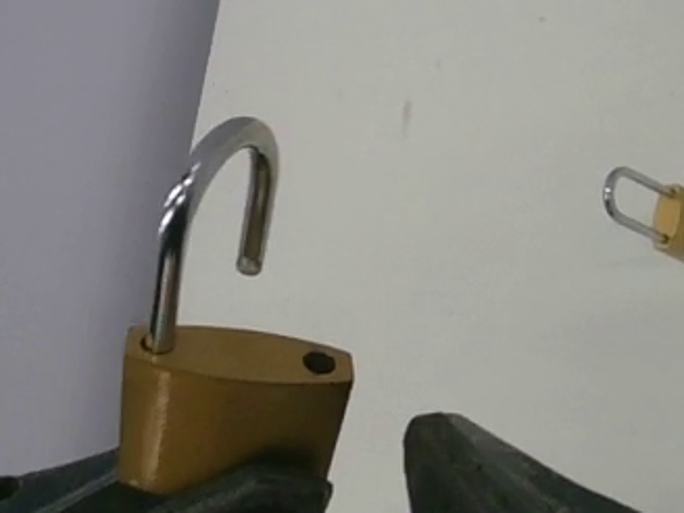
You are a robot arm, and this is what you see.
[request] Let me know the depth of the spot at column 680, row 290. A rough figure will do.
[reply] 440 mm
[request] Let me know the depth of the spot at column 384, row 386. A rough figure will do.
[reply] 560 mm
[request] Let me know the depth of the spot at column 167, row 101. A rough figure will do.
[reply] 846 mm
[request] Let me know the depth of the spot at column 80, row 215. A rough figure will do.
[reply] 782 mm
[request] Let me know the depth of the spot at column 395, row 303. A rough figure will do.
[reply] 570 mm
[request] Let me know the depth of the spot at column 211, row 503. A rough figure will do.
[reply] 145 mm
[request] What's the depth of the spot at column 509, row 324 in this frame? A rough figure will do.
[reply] 504 mm
